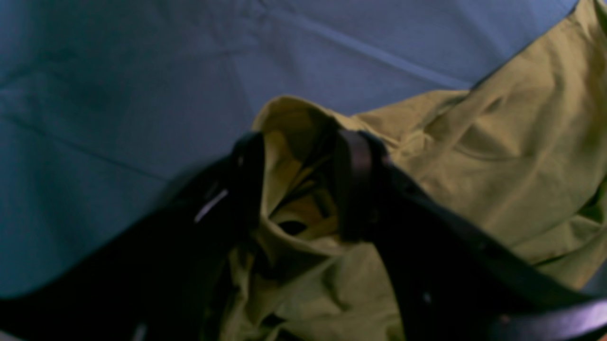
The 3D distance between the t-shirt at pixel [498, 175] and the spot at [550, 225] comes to 69 millimeters.
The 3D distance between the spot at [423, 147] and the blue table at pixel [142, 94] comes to 230 millimeters.
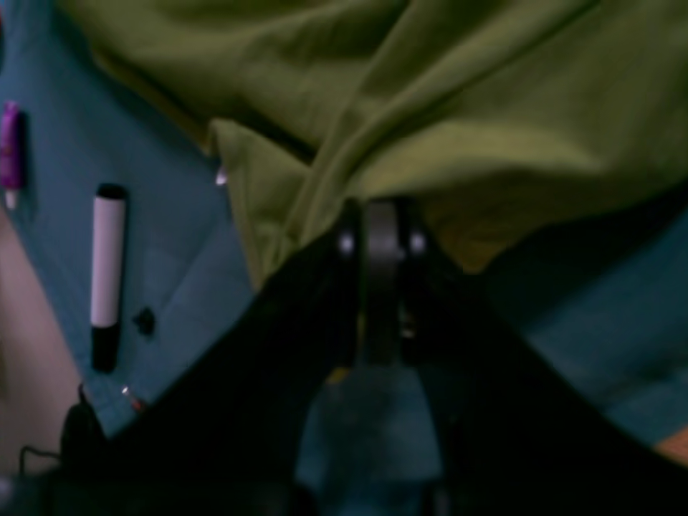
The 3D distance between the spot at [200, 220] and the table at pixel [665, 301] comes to 224 millimeters.
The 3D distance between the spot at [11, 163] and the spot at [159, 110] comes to 181 millimeters.
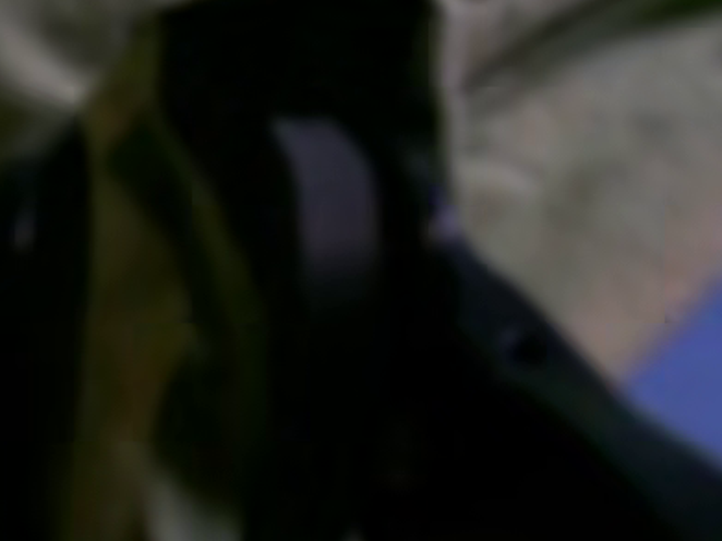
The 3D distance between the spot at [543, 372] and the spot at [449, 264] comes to 16 millimeters.
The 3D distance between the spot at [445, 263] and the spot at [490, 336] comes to 11 millimeters.
